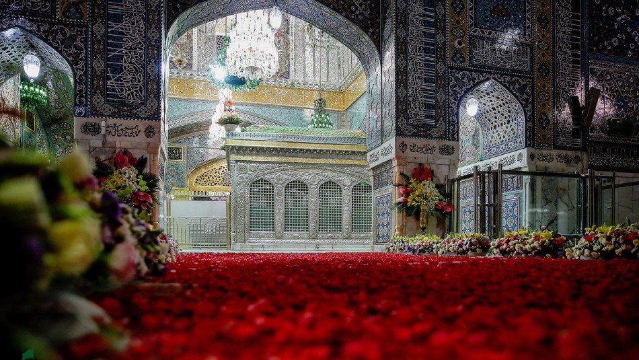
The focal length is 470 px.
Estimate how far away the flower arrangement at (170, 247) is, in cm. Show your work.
Edges: (163, 233), (173, 262)
Real span ≈ 25.2 cm
Span in the image = √((173 - 163)² + (262 - 233)²) = 31 px
Depth = focal length × real span / span in the image = 470 × 25.2 / 31 = 382.1 cm
